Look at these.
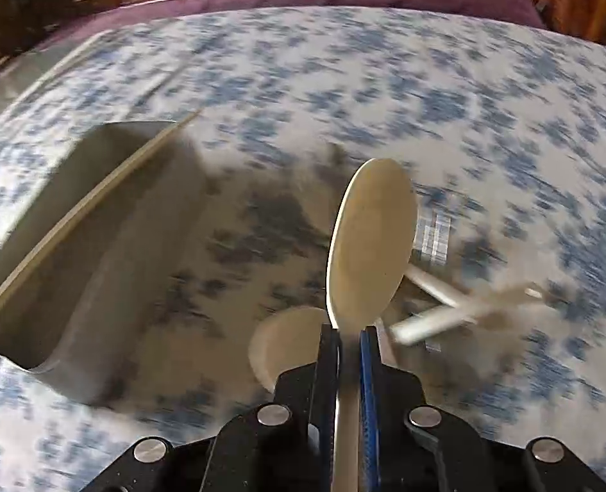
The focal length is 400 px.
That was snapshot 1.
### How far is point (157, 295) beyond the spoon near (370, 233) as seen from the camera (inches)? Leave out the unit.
4.6

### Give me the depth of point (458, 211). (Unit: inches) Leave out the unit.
10.4

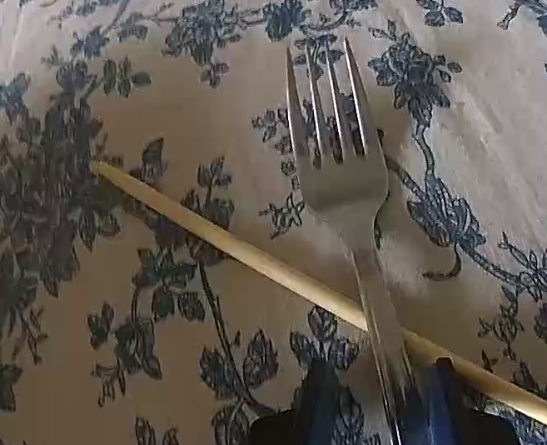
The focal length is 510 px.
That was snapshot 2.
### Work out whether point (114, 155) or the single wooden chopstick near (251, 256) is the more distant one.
point (114, 155)

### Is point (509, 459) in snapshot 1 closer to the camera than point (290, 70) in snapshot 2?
yes

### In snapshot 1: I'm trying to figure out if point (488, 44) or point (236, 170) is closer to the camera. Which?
point (236, 170)

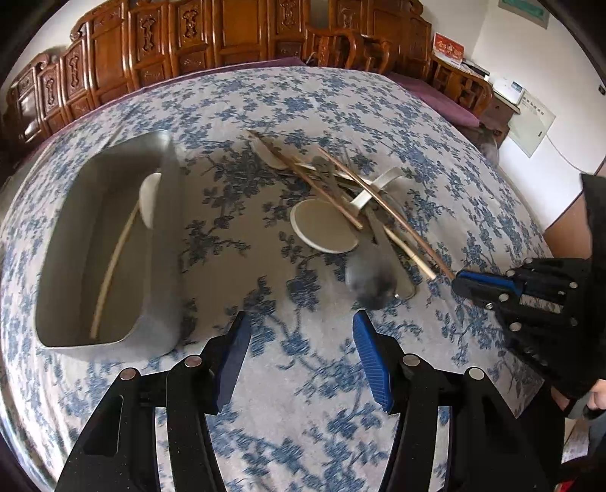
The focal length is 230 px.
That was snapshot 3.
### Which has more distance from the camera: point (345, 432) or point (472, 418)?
point (345, 432)

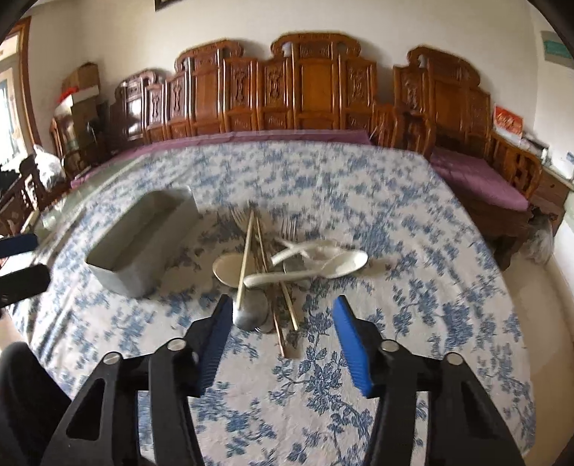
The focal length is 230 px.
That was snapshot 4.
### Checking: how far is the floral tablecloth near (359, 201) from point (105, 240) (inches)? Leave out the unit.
18.1

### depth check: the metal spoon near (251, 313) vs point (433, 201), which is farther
point (433, 201)

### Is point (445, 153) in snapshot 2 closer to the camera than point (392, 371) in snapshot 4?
no

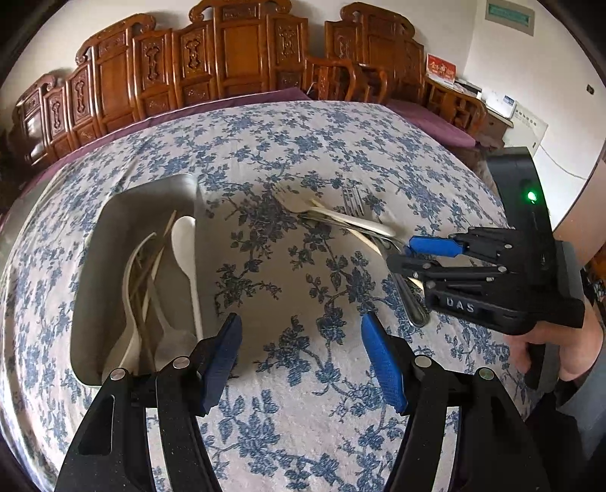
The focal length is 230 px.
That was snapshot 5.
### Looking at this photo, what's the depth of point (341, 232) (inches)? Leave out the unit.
9.9

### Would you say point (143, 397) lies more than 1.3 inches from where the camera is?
yes

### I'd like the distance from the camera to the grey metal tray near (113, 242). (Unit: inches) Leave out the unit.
7.8

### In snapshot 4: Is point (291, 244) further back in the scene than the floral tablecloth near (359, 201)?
no

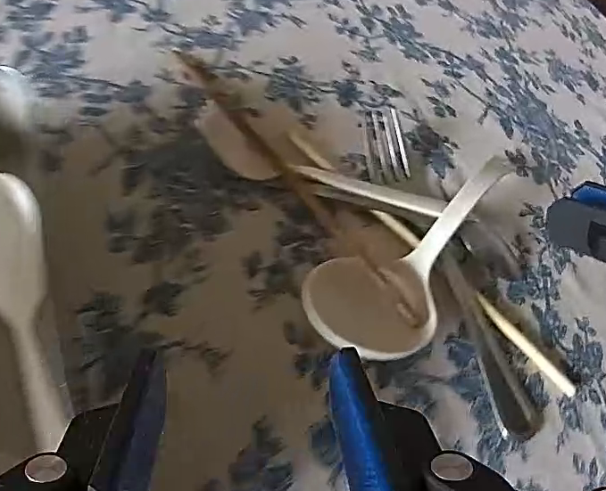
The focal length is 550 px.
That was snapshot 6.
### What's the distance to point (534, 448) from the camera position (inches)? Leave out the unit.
8.5

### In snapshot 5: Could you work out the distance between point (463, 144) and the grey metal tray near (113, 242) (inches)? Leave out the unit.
50.3

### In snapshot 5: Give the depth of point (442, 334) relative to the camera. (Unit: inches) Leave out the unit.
7.2

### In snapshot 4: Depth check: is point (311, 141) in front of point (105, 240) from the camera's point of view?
no

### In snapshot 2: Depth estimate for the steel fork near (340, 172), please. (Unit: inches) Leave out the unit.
6.1

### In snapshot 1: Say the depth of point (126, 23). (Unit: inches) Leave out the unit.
42.5

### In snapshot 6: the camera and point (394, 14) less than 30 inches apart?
yes

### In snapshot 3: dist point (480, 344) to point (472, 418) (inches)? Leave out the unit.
6.3

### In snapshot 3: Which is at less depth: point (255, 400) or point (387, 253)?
point (255, 400)

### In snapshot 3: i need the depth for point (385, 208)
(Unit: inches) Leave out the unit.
7.9

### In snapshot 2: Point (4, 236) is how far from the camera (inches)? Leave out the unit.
6.6

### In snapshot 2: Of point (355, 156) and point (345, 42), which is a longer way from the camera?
point (345, 42)

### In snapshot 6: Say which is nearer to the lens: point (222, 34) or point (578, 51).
point (222, 34)

